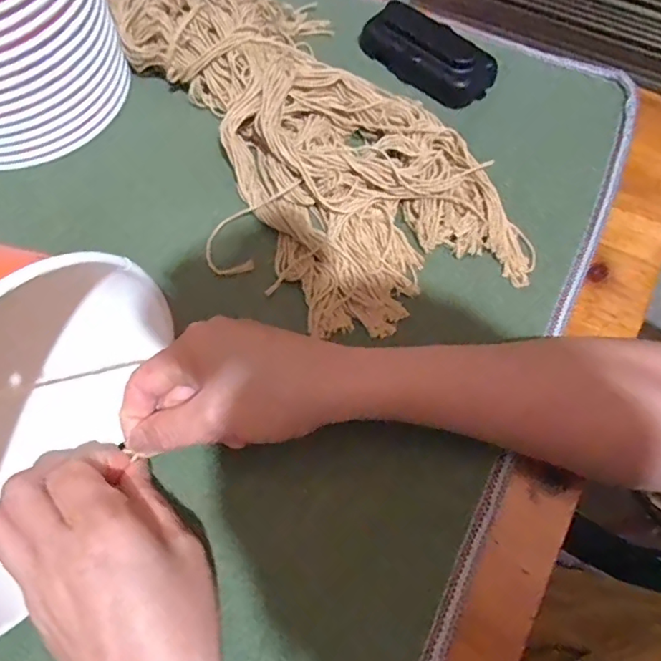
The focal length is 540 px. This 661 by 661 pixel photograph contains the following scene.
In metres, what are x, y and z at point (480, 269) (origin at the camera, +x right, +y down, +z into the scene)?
(0.098, -0.040, 0.352)

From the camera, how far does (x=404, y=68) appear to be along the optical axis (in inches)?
16.37

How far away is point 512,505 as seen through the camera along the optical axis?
0.987 feet

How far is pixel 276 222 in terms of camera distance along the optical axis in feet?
1.163

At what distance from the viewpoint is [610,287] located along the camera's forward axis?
1.171ft

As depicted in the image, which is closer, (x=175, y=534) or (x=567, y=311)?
(x=175, y=534)

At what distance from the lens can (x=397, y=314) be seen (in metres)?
0.334

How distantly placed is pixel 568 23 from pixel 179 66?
54.21 inches

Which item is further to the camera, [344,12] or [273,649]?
[344,12]

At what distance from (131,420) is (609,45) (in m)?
1.640

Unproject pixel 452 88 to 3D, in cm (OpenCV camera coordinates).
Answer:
(9.2, -18.3, 40.2)

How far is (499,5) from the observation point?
144.2 centimetres

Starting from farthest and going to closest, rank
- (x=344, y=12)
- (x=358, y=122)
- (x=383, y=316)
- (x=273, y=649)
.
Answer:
(x=344, y=12) > (x=358, y=122) > (x=383, y=316) > (x=273, y=649)

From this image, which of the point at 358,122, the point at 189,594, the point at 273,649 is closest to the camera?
the point at 189,594

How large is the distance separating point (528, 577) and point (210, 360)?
200 millimetres

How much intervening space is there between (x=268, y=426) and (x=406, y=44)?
315mm

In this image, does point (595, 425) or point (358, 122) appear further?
point (358, 122)

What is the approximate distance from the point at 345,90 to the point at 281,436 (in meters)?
0.254

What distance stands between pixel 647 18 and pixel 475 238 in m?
1.368

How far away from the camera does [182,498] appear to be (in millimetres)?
293

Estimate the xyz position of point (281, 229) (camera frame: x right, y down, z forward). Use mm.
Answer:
(-33, -67, 355)

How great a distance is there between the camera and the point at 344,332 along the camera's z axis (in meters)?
0.331

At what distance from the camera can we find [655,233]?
0.374 m
